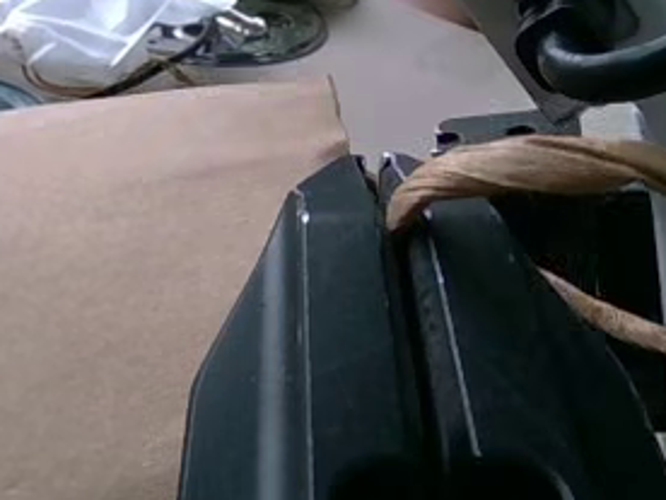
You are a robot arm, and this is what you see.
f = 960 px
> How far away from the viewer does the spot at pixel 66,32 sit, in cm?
It's about 53 cm away.
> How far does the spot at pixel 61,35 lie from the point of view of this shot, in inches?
It's about 21 in away.
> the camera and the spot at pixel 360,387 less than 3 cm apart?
No.
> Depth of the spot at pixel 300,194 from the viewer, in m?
Around 0.08 m.
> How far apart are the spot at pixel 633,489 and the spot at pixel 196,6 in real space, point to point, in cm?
Straight line: 55 cm.
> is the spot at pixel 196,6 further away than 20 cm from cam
Yes.
